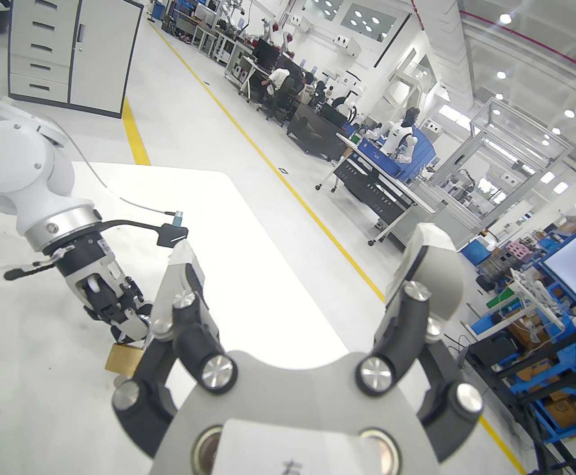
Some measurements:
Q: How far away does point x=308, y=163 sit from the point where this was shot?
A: 12.4 feet
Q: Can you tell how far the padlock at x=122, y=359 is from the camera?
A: 0.9 feet
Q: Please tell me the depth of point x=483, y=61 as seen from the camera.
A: 13.7 feet
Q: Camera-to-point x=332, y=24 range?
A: 18.3 feet
